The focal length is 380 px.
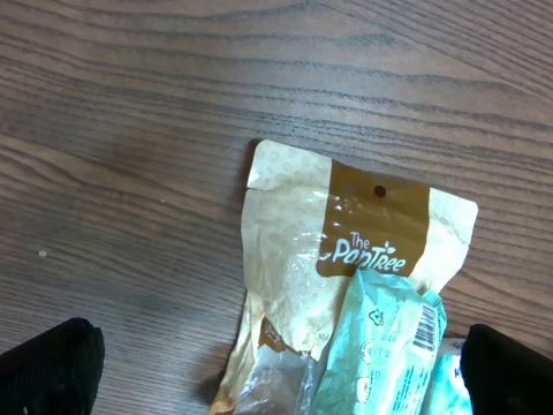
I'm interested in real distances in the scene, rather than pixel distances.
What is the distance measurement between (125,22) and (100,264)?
0.446ft

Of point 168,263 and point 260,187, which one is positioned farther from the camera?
point 168,263

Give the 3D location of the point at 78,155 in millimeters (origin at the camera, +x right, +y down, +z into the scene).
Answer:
(-110, -29, 208)

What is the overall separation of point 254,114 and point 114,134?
78 millimetres

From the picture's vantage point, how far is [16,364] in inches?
2.73

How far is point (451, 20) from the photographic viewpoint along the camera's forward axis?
0.715ft

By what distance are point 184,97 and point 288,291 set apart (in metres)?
0.120

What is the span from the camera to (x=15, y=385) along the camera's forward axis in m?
0.068

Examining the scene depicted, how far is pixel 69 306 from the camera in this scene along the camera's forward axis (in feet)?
0.739

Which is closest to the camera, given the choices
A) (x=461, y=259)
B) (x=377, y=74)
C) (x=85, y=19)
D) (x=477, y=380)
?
(x=477, y=380)

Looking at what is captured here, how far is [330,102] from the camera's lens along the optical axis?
8.62 inches

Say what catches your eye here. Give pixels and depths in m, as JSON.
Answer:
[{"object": "tan snack bag", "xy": [353, 249], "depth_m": 0.202}]

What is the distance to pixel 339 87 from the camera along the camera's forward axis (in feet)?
0.715

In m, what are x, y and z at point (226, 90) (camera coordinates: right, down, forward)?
(-0.028, -0.066, 0.210)

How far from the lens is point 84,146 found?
0.679 feet

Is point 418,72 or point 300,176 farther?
point 418,72

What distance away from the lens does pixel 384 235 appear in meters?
0.209

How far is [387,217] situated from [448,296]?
0.092 metres
